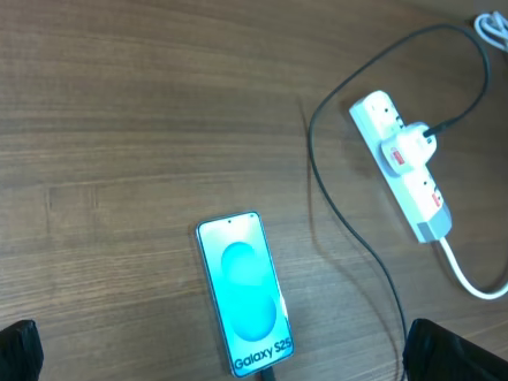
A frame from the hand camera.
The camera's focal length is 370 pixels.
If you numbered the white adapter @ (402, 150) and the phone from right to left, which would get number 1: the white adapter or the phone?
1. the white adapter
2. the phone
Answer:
1
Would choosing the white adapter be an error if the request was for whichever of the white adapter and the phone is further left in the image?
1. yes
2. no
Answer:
1
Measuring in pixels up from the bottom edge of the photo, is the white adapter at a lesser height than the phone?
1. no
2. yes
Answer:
1
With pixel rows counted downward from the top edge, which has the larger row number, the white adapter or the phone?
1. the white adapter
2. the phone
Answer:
2
